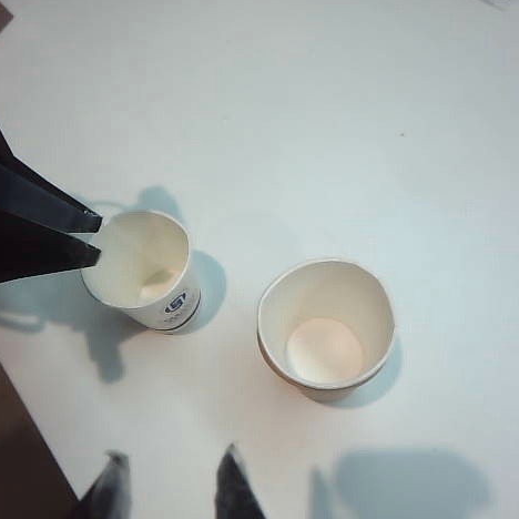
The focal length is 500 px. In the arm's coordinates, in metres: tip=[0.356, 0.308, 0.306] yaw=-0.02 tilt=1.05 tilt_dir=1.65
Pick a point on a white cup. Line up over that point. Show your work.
White cup: pixel (142, 277)
Where the gripper would land: (275, 511)
Offset right in the image ~ -0.101 m
Offset up in the image ~ 0.164 m
Image right, in the arm's axes = (cos(yaw), sin(yaw)) = (cos(-0.02), sin(-0.02)) = (1.000, -0.020)
Image up, in the arm's axes = (-sin(yaw), cos(yaw)) = (0.020, 1.000)
Move = offset right * image right + offset up * image up = -0.101 * (1.000, -0.020) + 0.164 * (0.020, 1.000) = (-0.098, 0.166) m
Goal = tip + move = (0.356, 0.308) + (-0.098, 0.166) = (0.258, 0.474) m
Distance to move = sqrt((-0.098)**2 + 0.166**2) = 0.193 m
Lined up already (within 0.02 m)? 0.193 >= 0.02, so no
